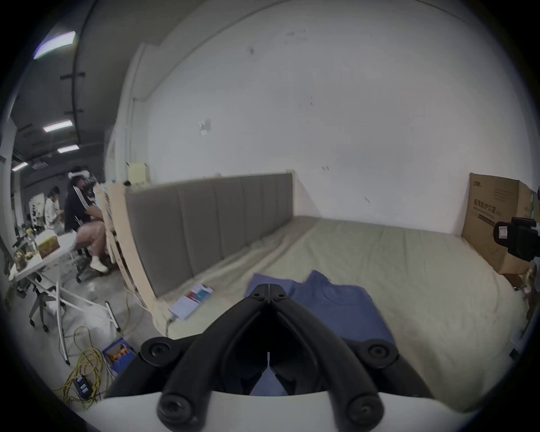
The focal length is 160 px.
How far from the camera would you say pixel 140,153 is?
301.9 centimeters
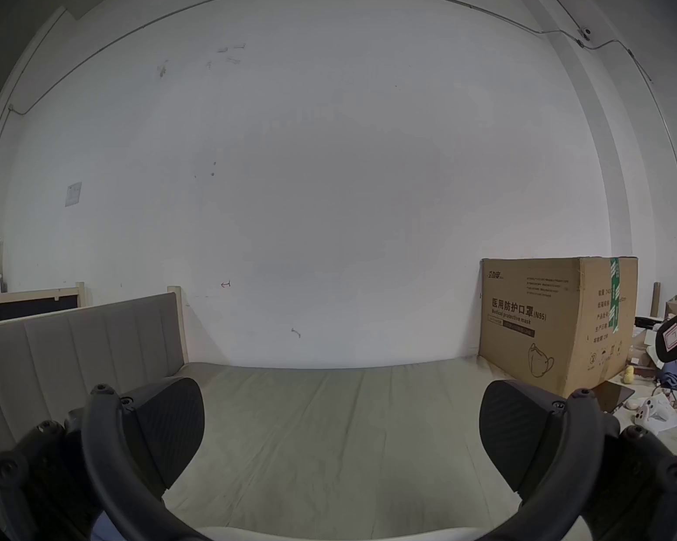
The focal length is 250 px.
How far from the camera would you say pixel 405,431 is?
59.9 centimeters
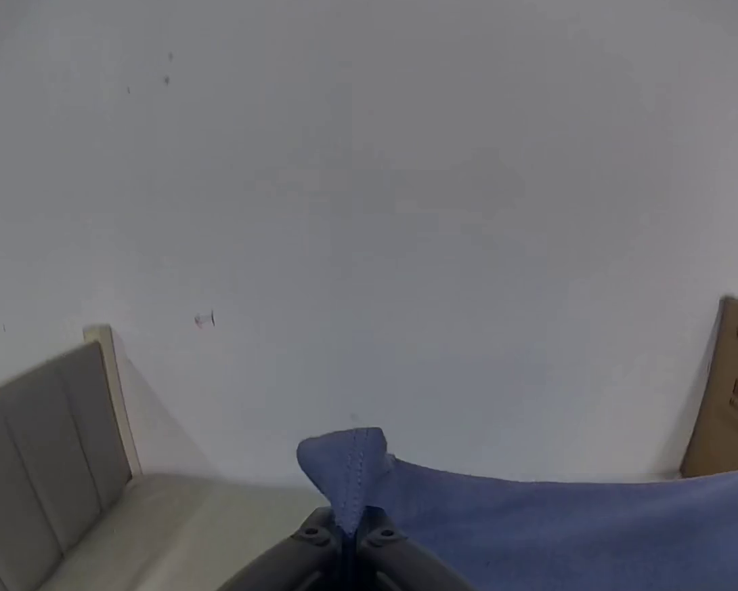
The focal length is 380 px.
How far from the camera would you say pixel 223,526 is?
64.0 centimeters
